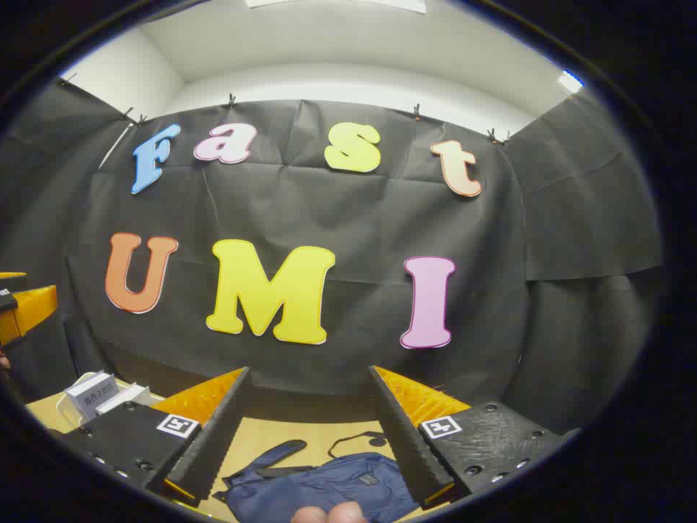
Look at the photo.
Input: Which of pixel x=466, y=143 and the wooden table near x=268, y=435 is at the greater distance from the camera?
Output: Pixel x=466, y=143.
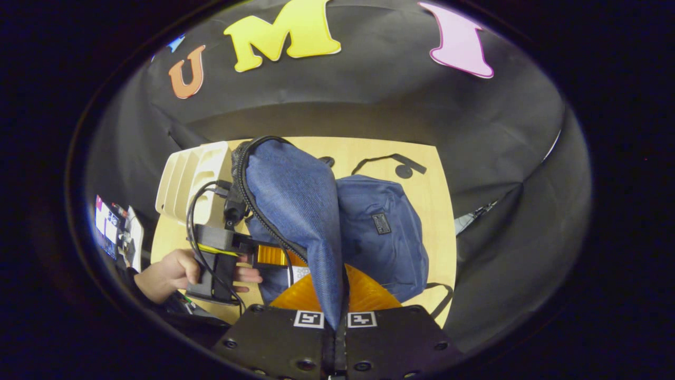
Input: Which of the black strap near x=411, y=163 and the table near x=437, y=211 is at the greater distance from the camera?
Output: The black strap.
